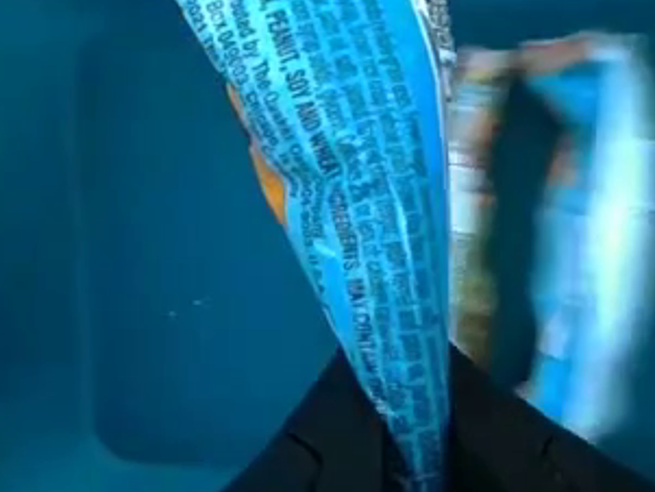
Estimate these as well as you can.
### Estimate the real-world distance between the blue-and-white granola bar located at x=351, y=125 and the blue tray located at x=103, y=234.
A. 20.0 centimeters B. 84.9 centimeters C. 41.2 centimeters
A

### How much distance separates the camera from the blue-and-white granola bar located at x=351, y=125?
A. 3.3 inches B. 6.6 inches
A

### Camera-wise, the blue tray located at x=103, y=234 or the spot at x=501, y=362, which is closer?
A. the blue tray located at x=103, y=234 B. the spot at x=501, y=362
B

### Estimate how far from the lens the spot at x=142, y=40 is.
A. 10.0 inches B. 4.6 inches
A

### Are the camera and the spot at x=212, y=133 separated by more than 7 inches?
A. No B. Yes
B

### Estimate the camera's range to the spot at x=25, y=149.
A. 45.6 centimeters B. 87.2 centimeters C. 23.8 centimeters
C

